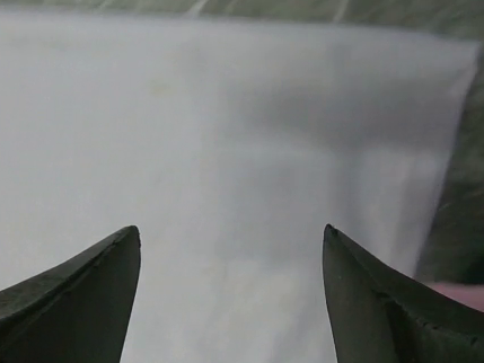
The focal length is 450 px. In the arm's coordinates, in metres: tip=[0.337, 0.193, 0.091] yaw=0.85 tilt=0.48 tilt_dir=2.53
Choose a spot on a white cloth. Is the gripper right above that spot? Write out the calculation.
White cloth: pixel (36, 132)
Where the gripper would land: (245, 160)
Gap right in the image ~ -0.103 m
Gap up in the image ~ 0.014 m
Image right, in the arm's axes = (cos(yaw), sin(yaw)) = (cos(0.85), sin(0.85)) = (0.660, 0.751)
Image up, in the arm's axes = (-sin(yaw), cos(yaw)) = (-0.751, 0.660)
Move = gap right * image right + gap up * image up = -0.103 * (0.660, 0.751) + 0.014 * (-0.751, 0.660) = (-0.078, -0.068) m
Goal = tip + move = (0.337, 0.193) + (-0.078, -0.068) = (0.259, 0.125) m
Length of the move = sqrt((-0.078)**2 + (-0.068)**2) = 0.103 m
Lined up (within 0.02 m)? 0.103 >= 0.02, so no
